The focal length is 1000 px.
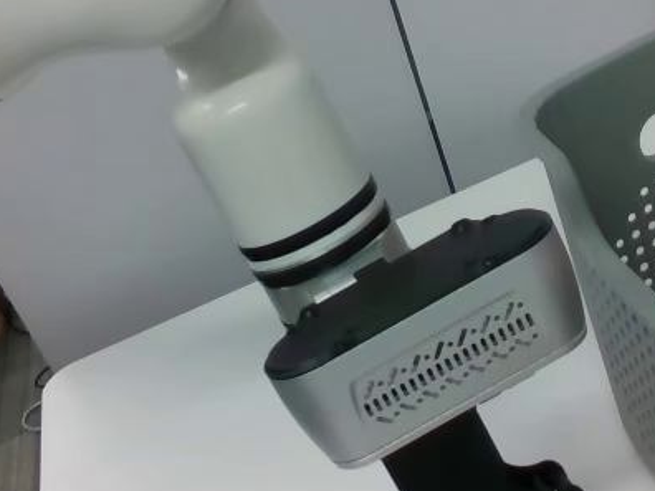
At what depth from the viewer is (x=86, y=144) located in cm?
78.9

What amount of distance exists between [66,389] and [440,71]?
0.387m

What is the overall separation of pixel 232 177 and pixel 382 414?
0.343 ft

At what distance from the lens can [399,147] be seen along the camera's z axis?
0.840 metres

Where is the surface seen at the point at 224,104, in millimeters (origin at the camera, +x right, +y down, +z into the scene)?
(-38, -52, 370)

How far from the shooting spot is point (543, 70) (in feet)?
2.714

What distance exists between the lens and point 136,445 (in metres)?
0.678

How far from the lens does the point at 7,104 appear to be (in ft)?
2.505

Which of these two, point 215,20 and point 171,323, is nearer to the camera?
point 215,20

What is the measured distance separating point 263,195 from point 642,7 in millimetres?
544

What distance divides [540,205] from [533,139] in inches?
12.95

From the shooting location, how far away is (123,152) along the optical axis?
797 millimetres

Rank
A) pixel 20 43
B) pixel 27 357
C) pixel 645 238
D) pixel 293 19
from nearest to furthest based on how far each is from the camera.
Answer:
pixel 20 43 → pixel 645 238 → pixel 293 19 → pixel 27 357

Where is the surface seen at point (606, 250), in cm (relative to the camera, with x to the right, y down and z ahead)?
(11.3, 0.2, 40.8)

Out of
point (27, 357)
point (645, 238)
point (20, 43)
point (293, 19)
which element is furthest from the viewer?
point (27, 357)

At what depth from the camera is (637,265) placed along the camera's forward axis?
0.525m

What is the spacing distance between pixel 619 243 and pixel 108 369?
41.9 cm

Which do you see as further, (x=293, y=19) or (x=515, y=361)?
(x=293, y=19)

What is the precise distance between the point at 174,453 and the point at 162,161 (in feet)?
0.840

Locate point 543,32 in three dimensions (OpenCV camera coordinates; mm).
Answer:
(174, -172, 811)

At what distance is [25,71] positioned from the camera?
35.8 cm

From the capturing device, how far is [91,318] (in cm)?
86.3
